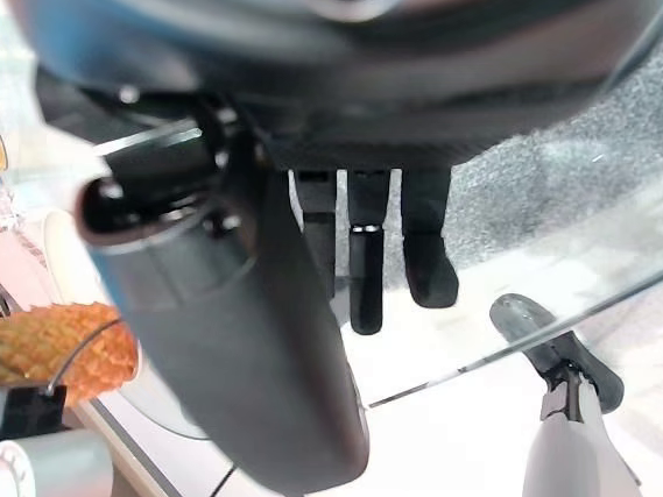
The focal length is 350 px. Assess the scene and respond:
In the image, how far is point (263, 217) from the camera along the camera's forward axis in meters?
0.049

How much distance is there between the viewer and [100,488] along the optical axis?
190 millimetres

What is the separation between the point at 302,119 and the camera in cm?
5.1

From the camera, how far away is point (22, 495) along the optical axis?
0.165 m

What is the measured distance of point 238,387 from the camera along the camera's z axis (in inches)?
2.04

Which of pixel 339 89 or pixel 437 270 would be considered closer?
pixel 339 89

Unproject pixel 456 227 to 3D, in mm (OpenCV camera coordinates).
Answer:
(177, -30, 496)

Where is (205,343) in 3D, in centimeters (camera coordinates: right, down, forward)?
(-1.7, 1.3, 4.7)

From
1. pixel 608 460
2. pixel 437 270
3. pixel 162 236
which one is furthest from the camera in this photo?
pixel 608 460

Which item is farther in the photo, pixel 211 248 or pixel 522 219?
pixel 522 219

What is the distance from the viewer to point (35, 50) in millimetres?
44

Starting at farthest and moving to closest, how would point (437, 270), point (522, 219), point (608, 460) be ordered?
point (522, 219)
point (608, 460)
point (437, 270)

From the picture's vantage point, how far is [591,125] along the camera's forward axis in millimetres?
393

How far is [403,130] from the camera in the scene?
5.4 cm

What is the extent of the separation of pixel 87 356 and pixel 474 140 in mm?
318

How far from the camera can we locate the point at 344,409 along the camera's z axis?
6.4 centimetres

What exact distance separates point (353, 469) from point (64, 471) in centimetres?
19.7

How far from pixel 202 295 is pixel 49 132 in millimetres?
506

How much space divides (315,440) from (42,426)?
0.820 ft

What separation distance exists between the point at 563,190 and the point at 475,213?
10.1 centimetres

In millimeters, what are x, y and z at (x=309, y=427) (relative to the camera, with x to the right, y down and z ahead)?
(-4, 31, 59)

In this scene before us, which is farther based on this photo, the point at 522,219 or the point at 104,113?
the point at 522,219

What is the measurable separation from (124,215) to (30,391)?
0.261 meters
